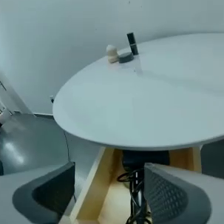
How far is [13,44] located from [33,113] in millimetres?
1630

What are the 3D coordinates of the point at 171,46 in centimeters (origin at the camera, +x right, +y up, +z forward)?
(20.2, 21.8, 32.1)

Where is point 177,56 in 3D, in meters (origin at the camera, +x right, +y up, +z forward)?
(0.167, 0.138, 0.241)

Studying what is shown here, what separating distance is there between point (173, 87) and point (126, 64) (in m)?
0.192

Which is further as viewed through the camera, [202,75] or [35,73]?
[35,73]

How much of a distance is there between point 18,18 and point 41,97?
108.4 centimetres

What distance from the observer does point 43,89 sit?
1310mm

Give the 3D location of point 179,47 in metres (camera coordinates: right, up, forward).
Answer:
(0.216, 0.200, 0.291)

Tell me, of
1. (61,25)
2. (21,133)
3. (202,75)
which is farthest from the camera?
(21,133)

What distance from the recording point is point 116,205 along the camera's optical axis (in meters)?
0.225

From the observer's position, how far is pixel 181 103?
12.7 centimetres

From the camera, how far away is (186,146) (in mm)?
93

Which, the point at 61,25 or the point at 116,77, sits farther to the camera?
the point at 61,25

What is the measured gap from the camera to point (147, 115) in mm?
132

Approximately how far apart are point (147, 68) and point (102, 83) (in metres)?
0.109

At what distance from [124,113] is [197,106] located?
0.091 metres

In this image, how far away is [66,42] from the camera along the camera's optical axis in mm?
712

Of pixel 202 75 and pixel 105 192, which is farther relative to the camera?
pixel 105 192

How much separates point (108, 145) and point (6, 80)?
272.8 centimetres

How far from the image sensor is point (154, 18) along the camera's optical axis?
437 mm

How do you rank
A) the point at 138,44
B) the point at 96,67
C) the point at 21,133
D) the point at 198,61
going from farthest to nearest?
the point at 21,133 → the point at 138,44 → the point at 96,67 → the point at 198,61

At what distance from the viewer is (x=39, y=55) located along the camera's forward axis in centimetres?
90.7

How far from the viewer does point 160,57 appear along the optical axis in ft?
0.886
